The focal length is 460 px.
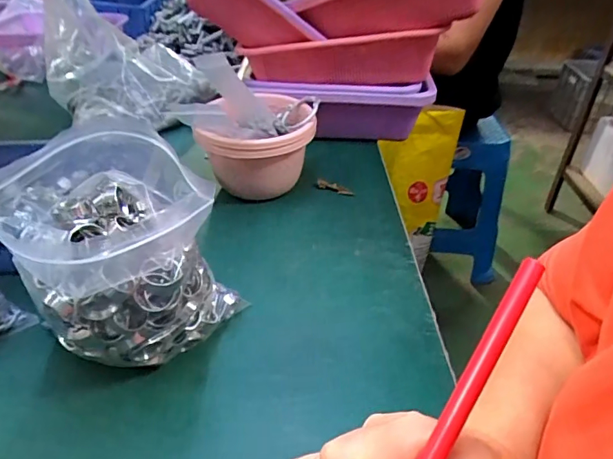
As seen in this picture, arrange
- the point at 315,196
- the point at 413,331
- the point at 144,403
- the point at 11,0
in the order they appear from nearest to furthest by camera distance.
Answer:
the point at 144,403 < the point at 413,331 < the point at 315,196 < the point at 11,0

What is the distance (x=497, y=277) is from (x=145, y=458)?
4.116ft

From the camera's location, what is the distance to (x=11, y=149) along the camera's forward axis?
571mm

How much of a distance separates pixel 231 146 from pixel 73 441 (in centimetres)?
31.7

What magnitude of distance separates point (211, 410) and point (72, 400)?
4.42 inches

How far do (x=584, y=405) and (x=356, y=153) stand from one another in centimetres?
51.5

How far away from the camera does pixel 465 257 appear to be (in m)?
1.337

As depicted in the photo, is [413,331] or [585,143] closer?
[413,331]

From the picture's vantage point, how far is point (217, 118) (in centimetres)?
47.1

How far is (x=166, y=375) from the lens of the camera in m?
0.389

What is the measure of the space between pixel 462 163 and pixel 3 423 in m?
1.088

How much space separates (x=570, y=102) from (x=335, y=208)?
1548 mm

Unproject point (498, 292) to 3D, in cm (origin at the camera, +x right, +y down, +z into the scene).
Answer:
(56.2, 18.6, 135.1)

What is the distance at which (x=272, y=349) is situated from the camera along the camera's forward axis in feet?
1.341

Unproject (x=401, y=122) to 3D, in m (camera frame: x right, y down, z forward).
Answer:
(0.135, -0.152, 0.655)

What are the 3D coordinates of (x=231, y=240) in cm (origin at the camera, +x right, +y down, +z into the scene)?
(-8.4, 1.3, 51.3)

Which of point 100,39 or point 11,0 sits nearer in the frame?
point 100,39

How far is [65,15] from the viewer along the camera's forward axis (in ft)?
2.679

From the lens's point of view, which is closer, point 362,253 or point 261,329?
point 261,329

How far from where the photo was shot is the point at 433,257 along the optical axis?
131.4 centimetres

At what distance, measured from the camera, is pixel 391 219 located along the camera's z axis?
0.559 m

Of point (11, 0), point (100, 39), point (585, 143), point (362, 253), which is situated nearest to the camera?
point (362, 253)

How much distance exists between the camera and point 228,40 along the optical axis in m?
0.842
